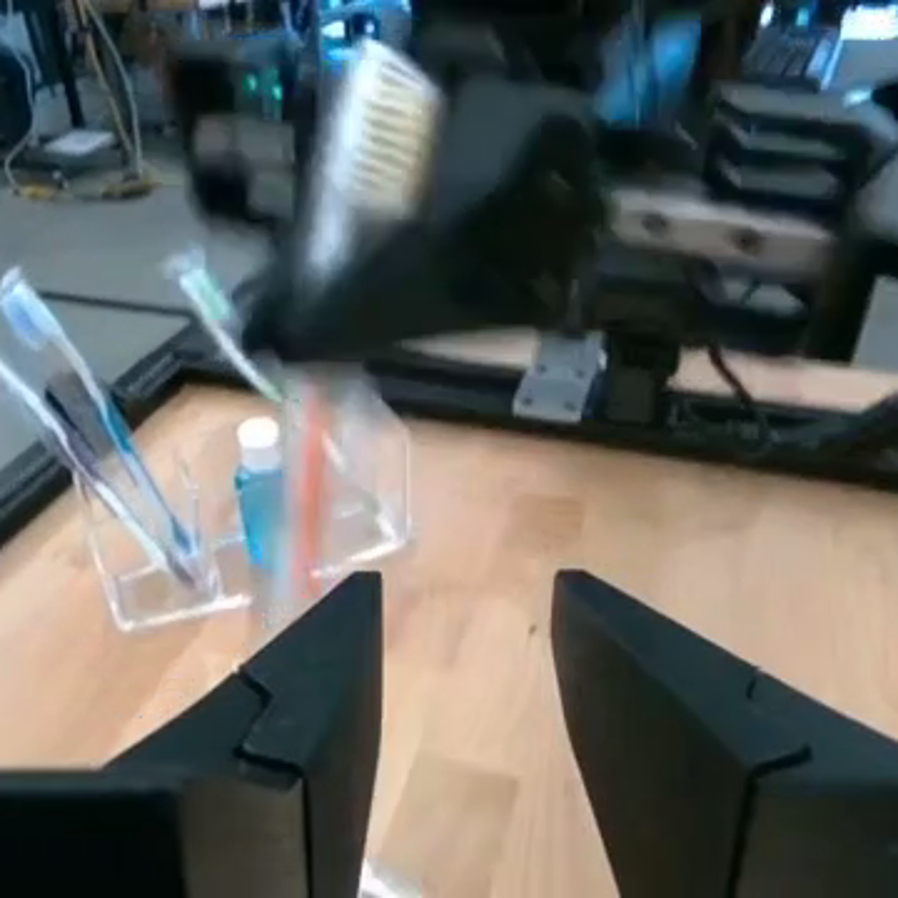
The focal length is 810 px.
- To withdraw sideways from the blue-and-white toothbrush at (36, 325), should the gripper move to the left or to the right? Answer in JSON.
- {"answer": "right"}
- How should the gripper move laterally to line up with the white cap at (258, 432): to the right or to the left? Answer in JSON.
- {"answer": "left"}
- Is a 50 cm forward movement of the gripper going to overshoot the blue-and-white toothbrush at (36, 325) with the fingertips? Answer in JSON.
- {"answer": true}
